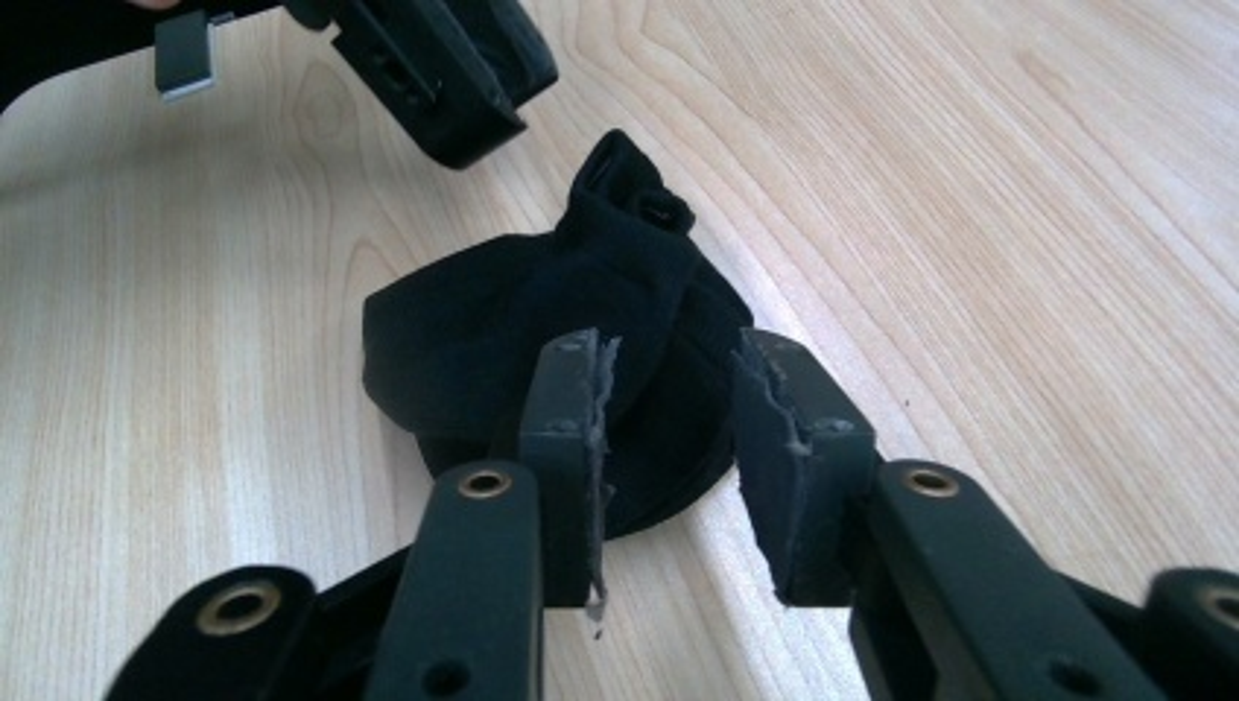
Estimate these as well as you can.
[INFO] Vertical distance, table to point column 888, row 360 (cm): 0.0
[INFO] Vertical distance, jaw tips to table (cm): 4.6
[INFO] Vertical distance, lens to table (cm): 14.8
